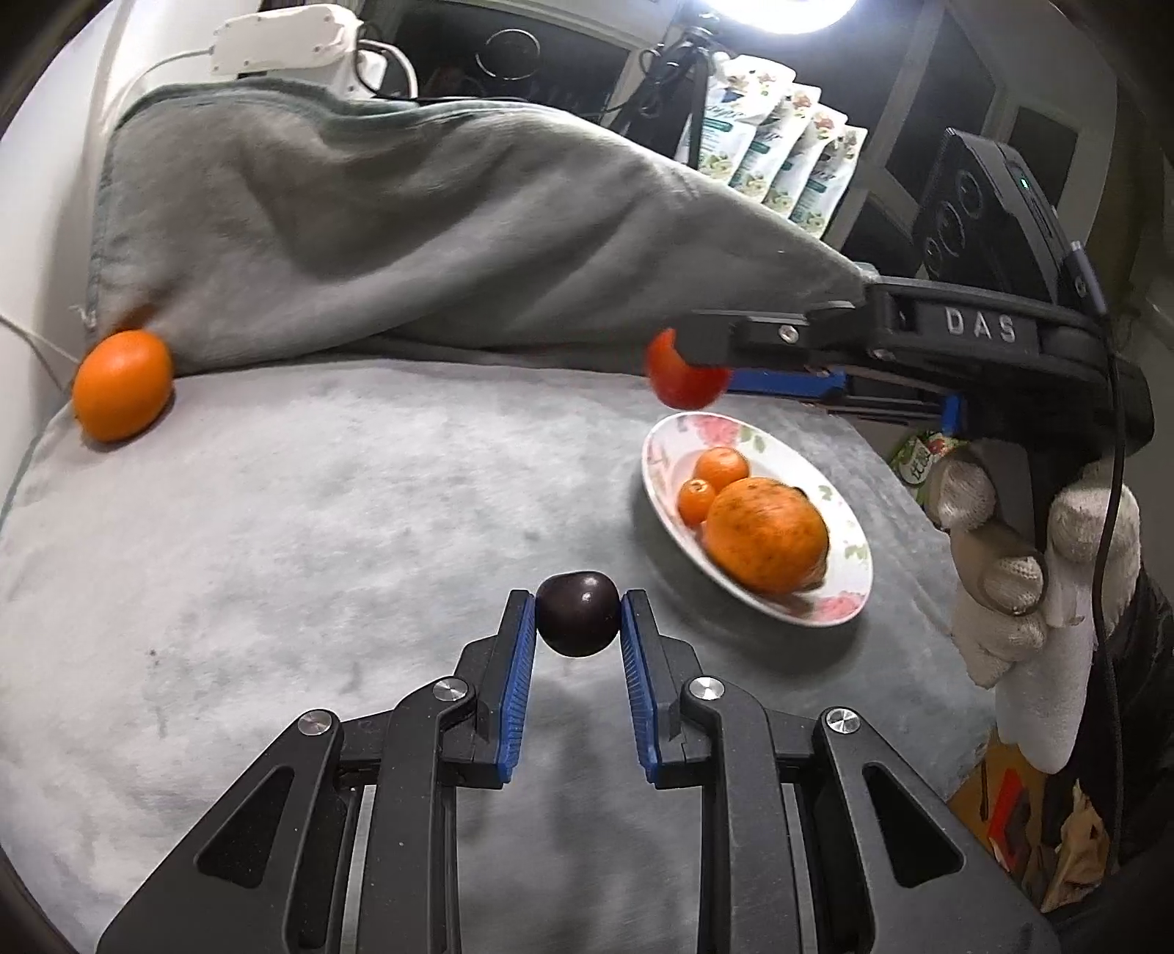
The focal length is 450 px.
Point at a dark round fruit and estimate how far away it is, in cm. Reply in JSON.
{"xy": [577, 607], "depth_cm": 11.7}
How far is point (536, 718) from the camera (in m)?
0.160
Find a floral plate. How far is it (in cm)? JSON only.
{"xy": [674, 445], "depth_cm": 29.5}
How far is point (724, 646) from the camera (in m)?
0.214
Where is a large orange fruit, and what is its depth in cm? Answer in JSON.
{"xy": [764, 534], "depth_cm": 20.7}
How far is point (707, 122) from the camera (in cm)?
41.7
